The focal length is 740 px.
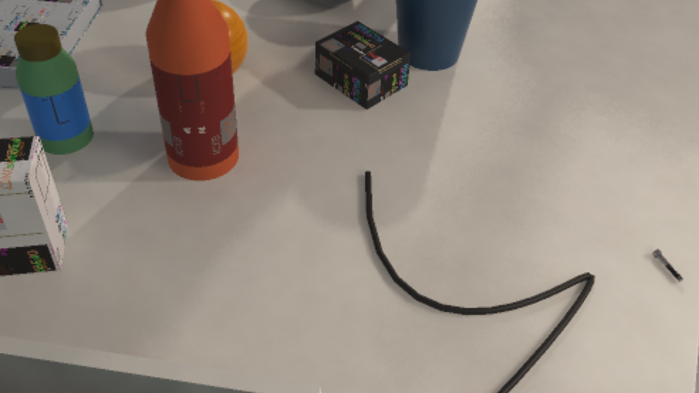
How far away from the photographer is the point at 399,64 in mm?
642

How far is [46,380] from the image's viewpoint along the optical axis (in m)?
0.40

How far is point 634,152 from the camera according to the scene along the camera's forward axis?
2.041 ft

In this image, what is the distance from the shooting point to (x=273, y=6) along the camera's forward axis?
756mm

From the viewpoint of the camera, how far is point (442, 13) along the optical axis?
2.081 ft

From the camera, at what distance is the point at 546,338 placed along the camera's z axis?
49.2cm

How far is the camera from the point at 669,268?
0.53 m

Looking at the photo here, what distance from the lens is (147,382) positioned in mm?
385
